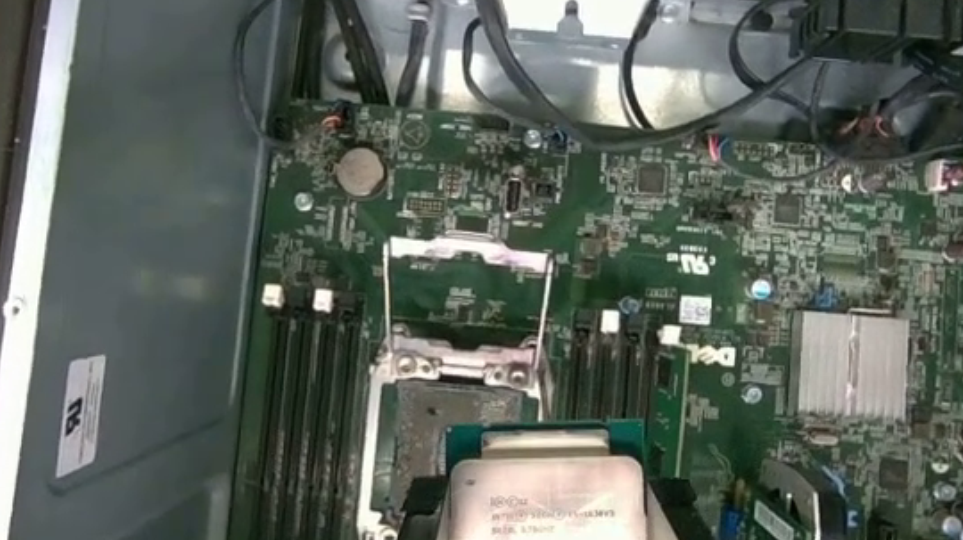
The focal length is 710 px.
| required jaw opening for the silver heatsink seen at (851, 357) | 4.6 centimetres. |
